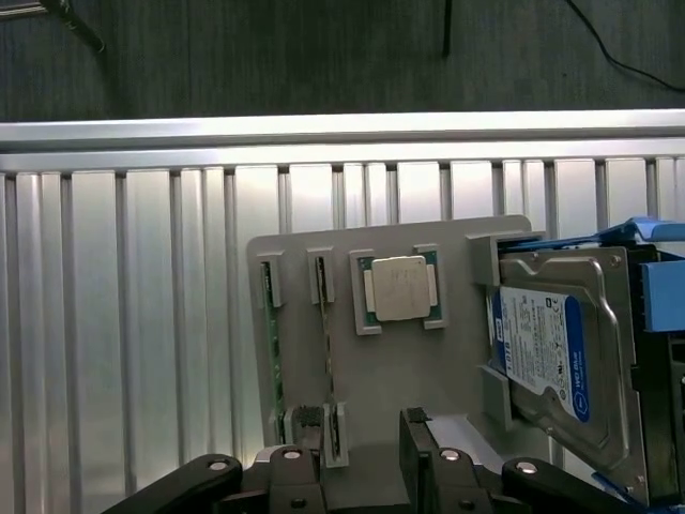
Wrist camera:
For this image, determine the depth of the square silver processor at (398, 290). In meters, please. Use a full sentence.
The camera is separated from the square silver processor at (398, 290) by 0.290 m.
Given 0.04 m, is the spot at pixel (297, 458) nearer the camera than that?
No
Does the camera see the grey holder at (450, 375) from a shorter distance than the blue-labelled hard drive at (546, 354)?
No
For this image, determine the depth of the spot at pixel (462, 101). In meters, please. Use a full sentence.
The spot at pixel (462, 101) has a depth from the camera of 1.185 m.
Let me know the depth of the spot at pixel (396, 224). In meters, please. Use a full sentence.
The z-distance from the camera to the spot at pixel (396, 224) is 0.309 m.
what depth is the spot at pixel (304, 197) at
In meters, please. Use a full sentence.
The camera is separated from the spot at pixel (304, 197) by 0.310 m.
